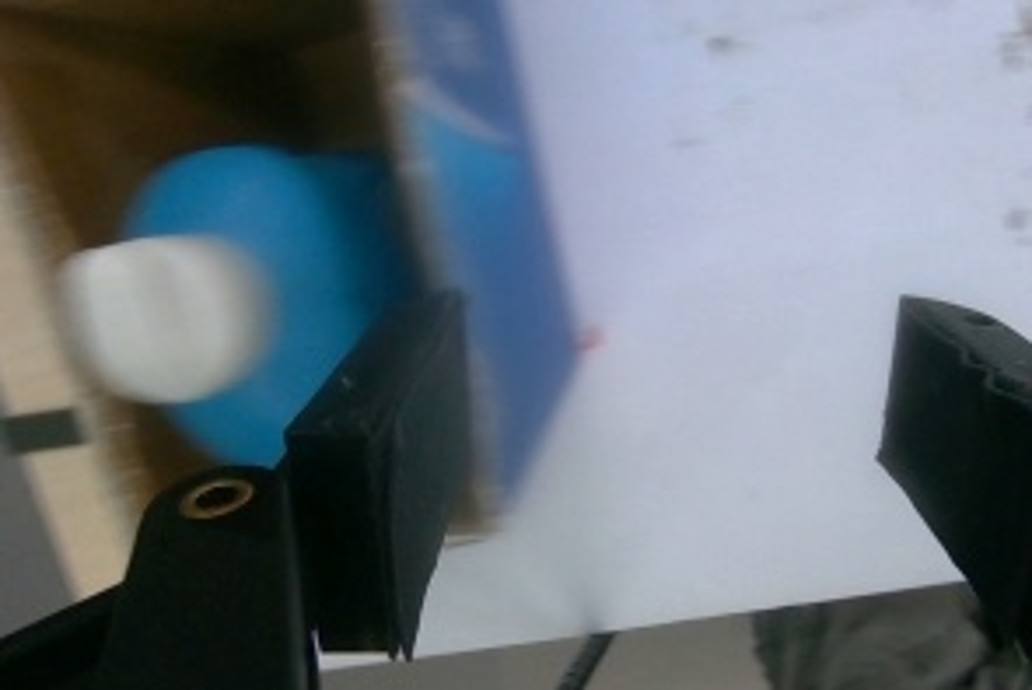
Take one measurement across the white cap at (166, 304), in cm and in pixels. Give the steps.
True size ≈ 3.2 cm
Opposite edges: (166, 236), (166, 401)
Size in the image = 401 − 236 = 165 px
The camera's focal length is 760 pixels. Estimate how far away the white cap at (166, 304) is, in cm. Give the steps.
Distance = focal length × true size / size in the image = 760 × 3.2 / 165 = 14.7 cm
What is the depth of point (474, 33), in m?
0.240
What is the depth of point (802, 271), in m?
0.327
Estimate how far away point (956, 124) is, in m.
0.311
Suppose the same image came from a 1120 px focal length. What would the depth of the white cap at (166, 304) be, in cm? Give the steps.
Distance = focal length × true size / size in the image = 1120 × 3.2 / 165 = 21.7 cm
